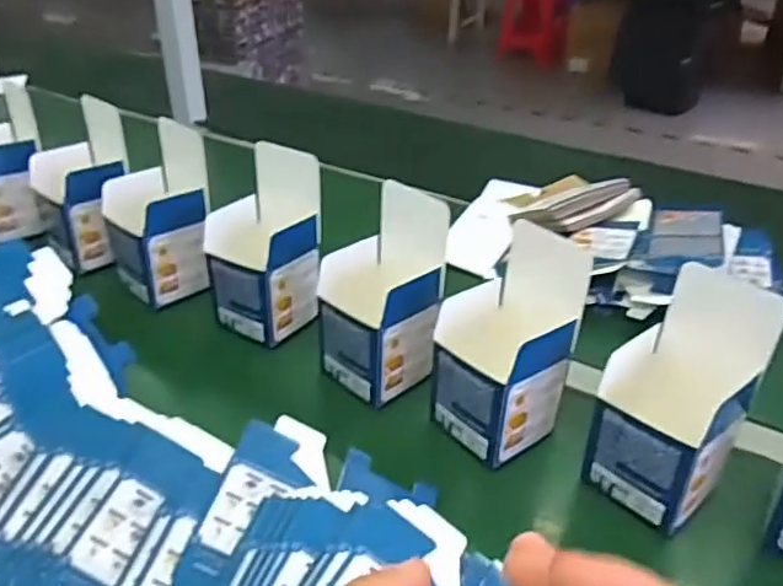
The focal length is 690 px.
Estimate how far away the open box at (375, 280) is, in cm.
64.3
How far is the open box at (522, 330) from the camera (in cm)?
58.6
